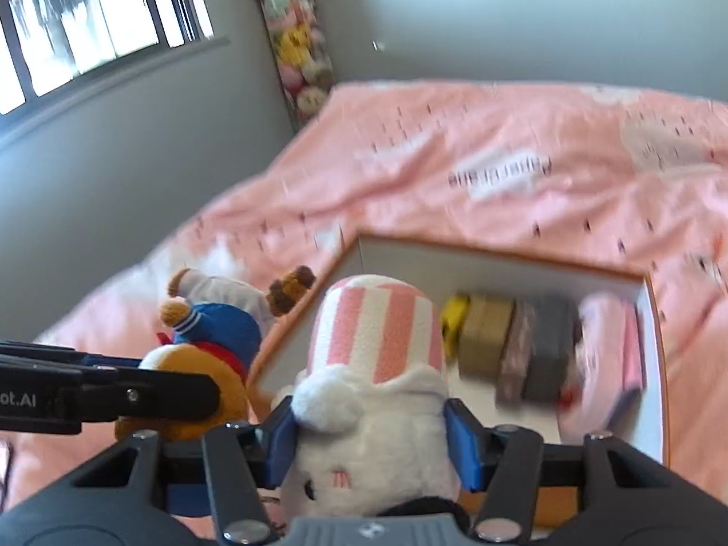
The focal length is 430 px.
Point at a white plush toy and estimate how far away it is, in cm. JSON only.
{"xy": [369, 396], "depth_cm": 13.2}
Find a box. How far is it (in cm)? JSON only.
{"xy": [442, 270], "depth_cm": 43.3}
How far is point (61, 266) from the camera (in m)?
1.15
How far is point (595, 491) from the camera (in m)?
0.06
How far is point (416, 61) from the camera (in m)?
1.81
